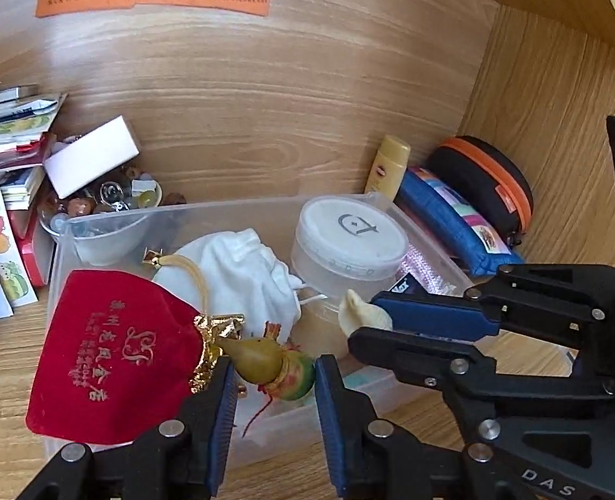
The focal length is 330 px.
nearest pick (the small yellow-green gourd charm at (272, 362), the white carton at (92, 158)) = The small yellow-green gourd charm
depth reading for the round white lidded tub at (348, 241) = 0.18 m
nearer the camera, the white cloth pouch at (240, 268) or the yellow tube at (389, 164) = The white cloth pouch
